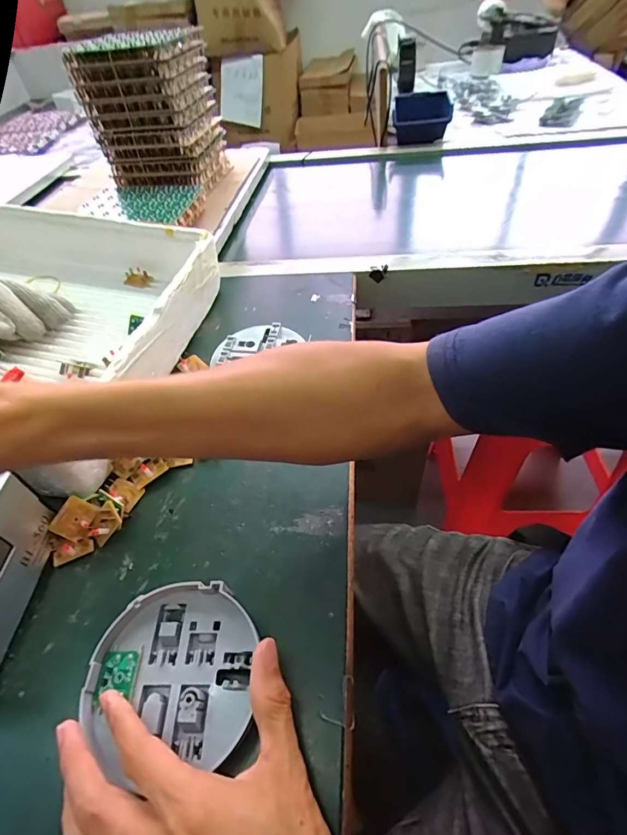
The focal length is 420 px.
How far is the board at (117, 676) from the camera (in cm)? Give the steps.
Opposite edges: (109, 651), (96, 702)
Real size: about 3.2 cm
Size in the image = sqrt((109 - 96)^2 + (702 - 651)^2) = 53 px
Distance = focal length * real size / size in the image = 420 * 3.2 / 53 = 25.4 cm
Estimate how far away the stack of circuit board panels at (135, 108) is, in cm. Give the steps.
Opposite edges: (75, 94), (215, 94)
Real size: about 22.7 cm
Size in the image = 215 - 75 = 140 px
Distance = focal length * real size / size in the image = 420 * 22.7 / 140 = 68.1 cm
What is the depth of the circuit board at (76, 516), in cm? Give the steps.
Opposite edges: (82, 498), (66, 539)
Real size: about 3.5 cm
Size in the image = sqrt((82 - 66)^2 + (539 - 498)^2) = 44 px
Distance = focal length * real size / size in the image = 420 * 3.5 / 44 = 33.4 cm
